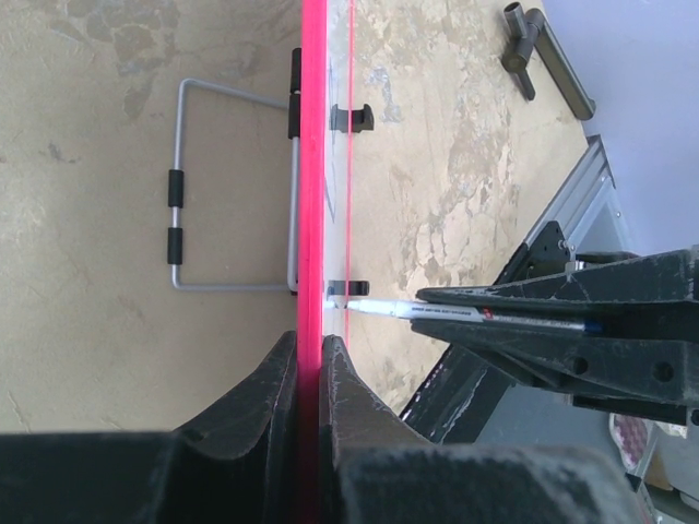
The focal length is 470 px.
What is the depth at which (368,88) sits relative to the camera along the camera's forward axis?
0.450 m

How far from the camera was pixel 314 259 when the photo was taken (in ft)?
0.369

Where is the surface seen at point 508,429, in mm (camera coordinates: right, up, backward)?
(202, -213, -597)

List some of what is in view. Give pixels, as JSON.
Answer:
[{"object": "wire stand", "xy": [229, 186]}]

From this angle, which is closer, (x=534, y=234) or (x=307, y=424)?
(x=307, y=424)

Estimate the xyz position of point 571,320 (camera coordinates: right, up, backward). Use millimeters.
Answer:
(105, -28, -223)

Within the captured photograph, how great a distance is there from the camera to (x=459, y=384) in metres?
0.537

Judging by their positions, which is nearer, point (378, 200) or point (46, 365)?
point (46, 365)

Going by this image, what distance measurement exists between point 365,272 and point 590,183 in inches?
18.79

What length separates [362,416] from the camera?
83 mm

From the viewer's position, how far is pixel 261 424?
0.078 metres

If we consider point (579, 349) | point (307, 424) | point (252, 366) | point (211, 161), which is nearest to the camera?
point (307, 424)

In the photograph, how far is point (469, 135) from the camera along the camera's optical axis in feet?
1.806

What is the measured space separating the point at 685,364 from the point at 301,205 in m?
0.154

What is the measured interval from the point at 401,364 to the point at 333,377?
1.294 ft

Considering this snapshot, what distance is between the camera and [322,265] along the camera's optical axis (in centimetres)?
11.3

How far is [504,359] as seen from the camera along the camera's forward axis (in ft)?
0.840

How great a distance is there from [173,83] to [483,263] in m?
0.395
